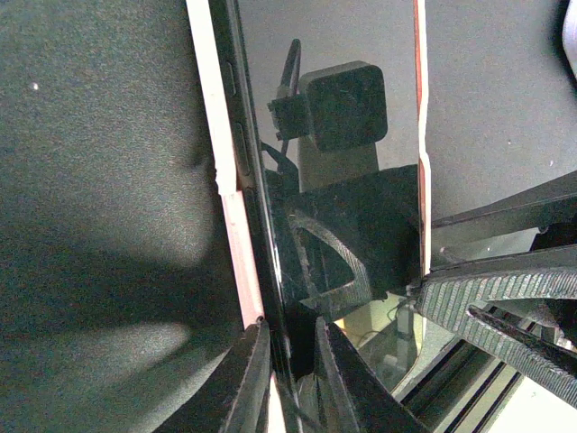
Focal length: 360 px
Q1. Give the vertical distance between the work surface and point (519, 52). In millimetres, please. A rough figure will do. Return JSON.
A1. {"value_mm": 0}

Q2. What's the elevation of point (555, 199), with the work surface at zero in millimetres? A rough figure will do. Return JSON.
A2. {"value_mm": 42}

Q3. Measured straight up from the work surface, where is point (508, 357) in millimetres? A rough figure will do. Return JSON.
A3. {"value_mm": 45}

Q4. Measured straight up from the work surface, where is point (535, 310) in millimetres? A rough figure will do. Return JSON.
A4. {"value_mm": 38}

